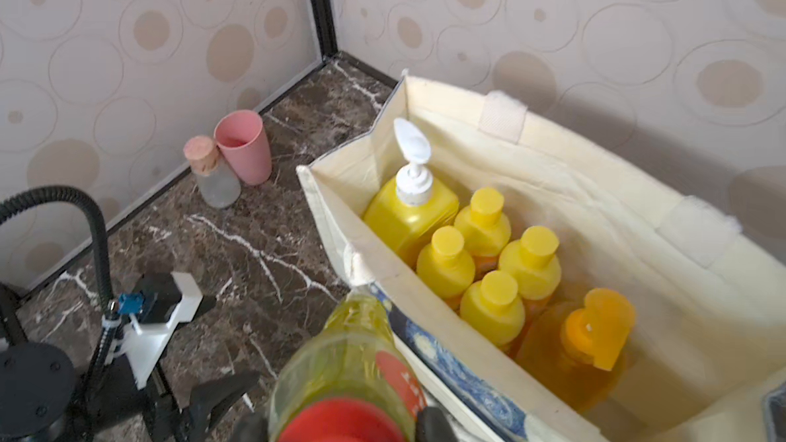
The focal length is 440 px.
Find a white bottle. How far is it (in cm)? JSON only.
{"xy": [218, 182], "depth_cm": 70.4}
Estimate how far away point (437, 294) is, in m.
0.404
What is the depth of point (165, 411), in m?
0.382
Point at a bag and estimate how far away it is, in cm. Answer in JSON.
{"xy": [703, 384], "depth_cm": 37.7}
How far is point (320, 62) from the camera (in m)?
1.007
